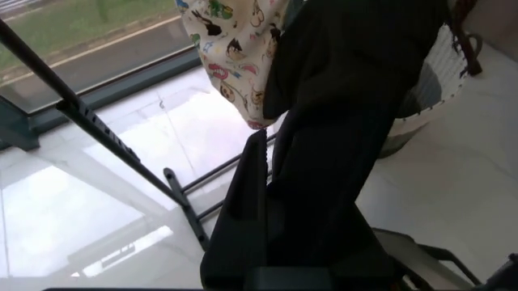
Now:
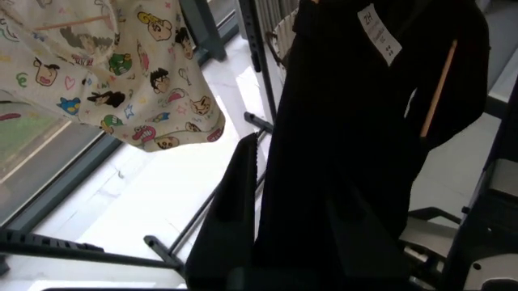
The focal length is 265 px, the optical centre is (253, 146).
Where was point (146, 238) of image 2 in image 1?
[166, 169]
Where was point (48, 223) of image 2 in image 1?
hidden
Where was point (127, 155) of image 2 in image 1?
[175, 89]
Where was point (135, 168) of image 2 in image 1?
[176, 104]
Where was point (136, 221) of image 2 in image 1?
[161, 152]
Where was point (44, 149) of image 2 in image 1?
[105, 54]
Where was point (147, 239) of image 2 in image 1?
[166, 171]
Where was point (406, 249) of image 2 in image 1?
[405, 277]
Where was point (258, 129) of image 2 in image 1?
hidden
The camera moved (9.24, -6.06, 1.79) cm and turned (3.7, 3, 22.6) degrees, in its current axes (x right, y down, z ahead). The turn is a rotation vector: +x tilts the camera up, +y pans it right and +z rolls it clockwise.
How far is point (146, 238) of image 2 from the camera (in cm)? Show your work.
Match in image 1: (166, 169)
Lens distortion: small
With the camera's turn undone = (166, 169) rotated by (-3.7, -3, -22.6) degrees = (169, 222)
Parallax in x = 169 − 146 = 23 px
Pixels from centre = 169 − 253 = -84 px
Depth = (focal length × move right − pixels from centre × move ahead) ÷ parallax = (265 × 9.24 − (-84) × 1.79) ÷ 23 = (2448.6 − (-150.36)) ÷ 23 = 2598.96 ÷ 23 = 113.0 cm
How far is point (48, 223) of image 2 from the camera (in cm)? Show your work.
Match in image 1: hidden, so can't triangulate
Estimated depth ≈ 126.6 cm
